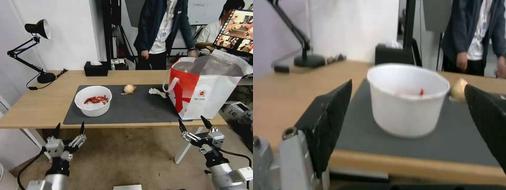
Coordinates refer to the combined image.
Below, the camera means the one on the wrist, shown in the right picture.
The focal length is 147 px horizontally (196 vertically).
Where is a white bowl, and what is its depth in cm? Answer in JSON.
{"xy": [407, 99], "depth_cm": 30.6}
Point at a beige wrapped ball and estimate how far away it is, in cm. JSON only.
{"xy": [459, 88], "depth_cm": 55.9}
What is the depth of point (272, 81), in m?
0.54
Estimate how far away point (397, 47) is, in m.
0.83
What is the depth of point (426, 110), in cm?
32.9
